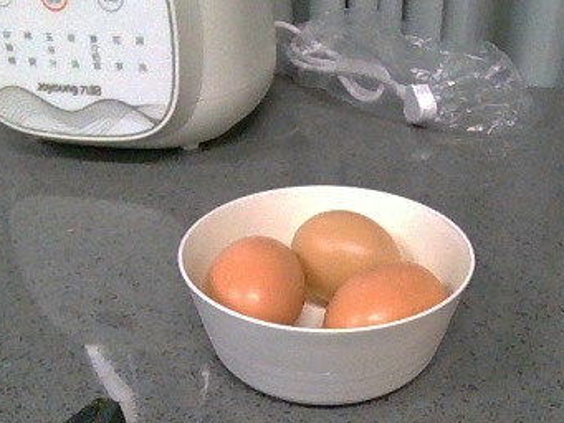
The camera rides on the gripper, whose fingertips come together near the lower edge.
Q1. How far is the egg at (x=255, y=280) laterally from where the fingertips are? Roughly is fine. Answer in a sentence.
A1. Measured left/right from the fingertips, the egg at (x=255, y=280) sits 4 cm left.

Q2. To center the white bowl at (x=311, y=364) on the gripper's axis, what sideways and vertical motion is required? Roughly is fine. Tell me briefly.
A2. Move the gripper 1 cm left and 8 cm down.

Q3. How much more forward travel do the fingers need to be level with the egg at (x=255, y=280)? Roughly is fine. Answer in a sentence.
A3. The axial distance from the jaws to the egg at (x=255, y=280) is 15 cm.

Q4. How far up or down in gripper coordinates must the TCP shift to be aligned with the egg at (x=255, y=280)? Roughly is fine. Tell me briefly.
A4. Shift 7 cm down.

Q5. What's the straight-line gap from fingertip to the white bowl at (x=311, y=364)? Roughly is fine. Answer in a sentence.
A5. The white bowl at (x=311, y=364) lies roughly 14 cm from the fingertips.

